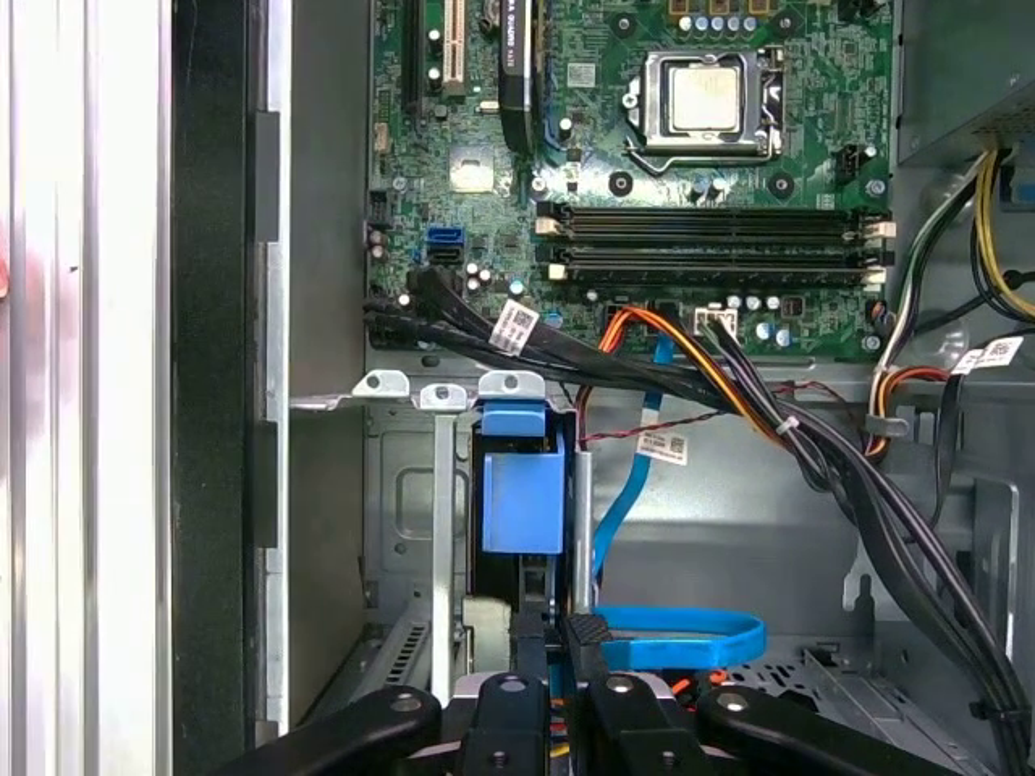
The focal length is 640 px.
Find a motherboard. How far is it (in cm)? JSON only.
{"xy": [676, 157], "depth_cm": 30.1}
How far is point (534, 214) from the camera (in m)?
0.305
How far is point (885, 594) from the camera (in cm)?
26.0
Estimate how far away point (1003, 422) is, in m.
0.220
